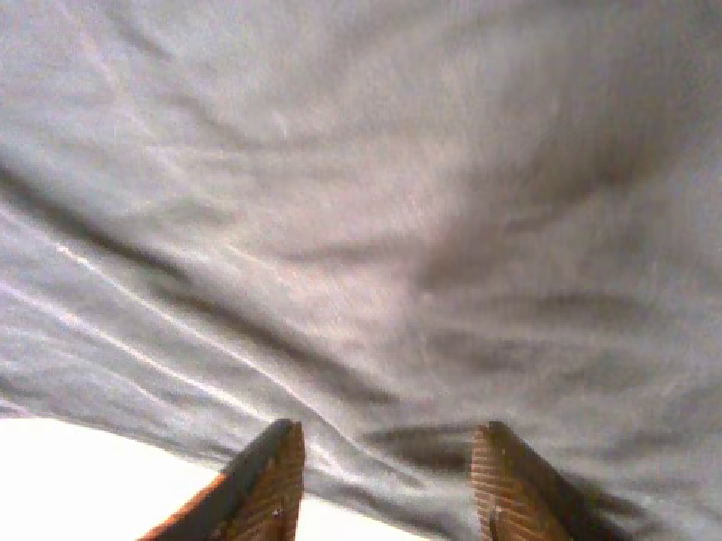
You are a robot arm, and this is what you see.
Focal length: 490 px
### Is it more than 22 centimeters from the camera to the spot at x=242, y=126?
A) No
B) Yes
A) No

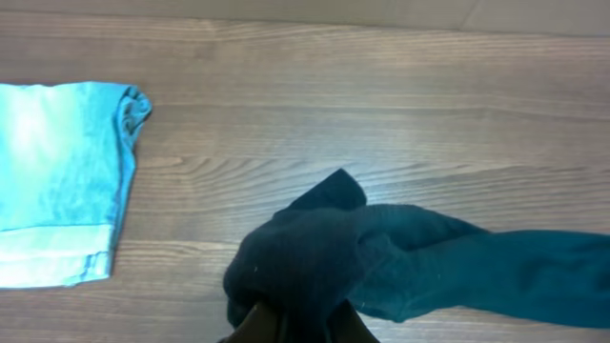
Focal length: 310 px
### Is it more than 30 centimeters from the camera to the spot at x=82, y=65?
A) Yes
B) No
A) Yes

